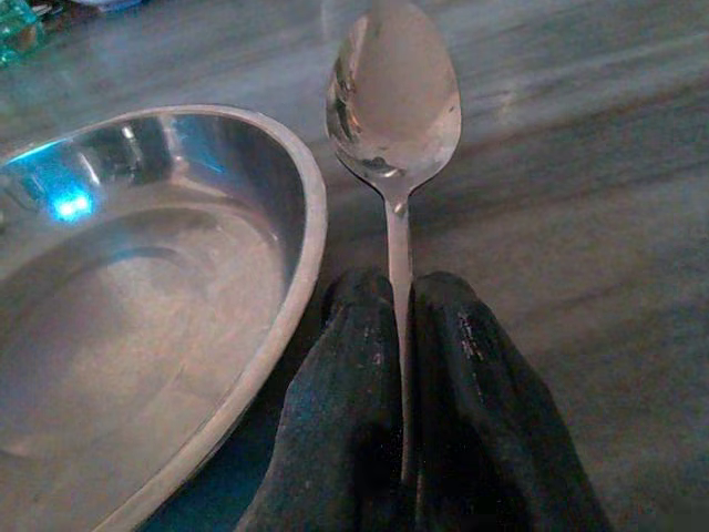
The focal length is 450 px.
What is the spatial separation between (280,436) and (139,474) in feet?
0.19

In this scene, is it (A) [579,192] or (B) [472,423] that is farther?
(A) [579,192]

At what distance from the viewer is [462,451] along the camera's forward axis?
6.3cm

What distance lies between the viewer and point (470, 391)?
0.207 feet

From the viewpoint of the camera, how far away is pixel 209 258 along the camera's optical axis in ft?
0.48

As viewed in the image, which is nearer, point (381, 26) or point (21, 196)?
point (381, 26)

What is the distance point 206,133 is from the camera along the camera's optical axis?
157mm

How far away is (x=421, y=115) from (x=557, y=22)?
12.6 centimetres

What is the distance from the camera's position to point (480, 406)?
0.202 feet

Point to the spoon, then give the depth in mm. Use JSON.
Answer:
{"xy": [394, 100], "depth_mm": 129}

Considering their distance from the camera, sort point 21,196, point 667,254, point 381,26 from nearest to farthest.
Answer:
point 667,254 → point 381,26 → point 21,196

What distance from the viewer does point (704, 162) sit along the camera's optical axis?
0.410 feet

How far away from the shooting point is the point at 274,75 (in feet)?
0.79

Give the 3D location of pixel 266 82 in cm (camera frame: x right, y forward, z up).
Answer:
(-4.5, 23.7, 9.4)

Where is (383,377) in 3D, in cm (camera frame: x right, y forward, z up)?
(0.5, 6.5, -1.7)

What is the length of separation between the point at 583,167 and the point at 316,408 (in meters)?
0.12

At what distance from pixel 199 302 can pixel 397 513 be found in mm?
91

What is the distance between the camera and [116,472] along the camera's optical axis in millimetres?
102
